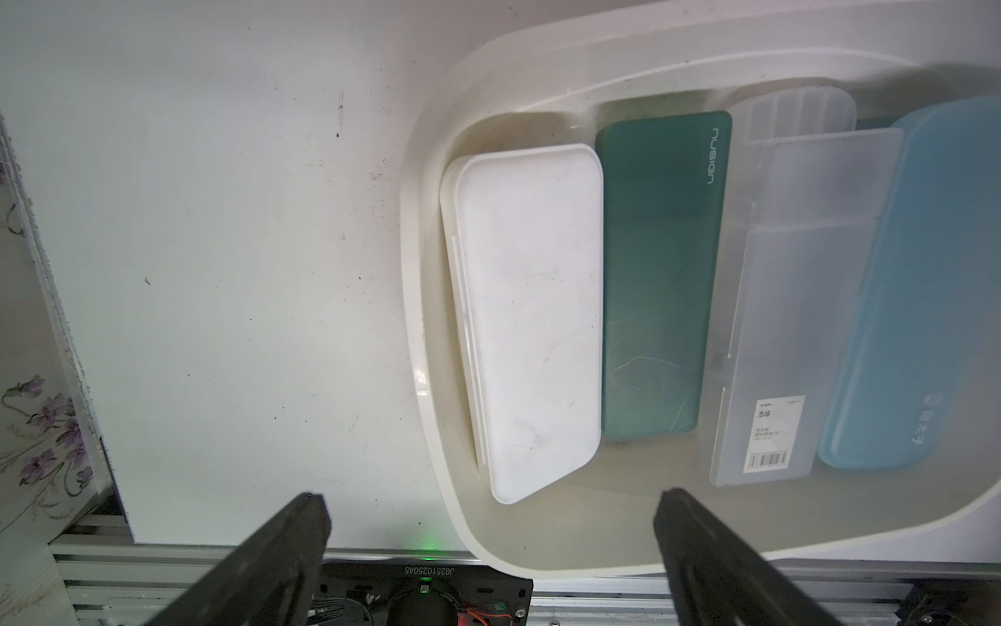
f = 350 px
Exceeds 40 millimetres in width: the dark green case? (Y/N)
Y
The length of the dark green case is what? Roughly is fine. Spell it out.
one hundred ninety-five millimetres
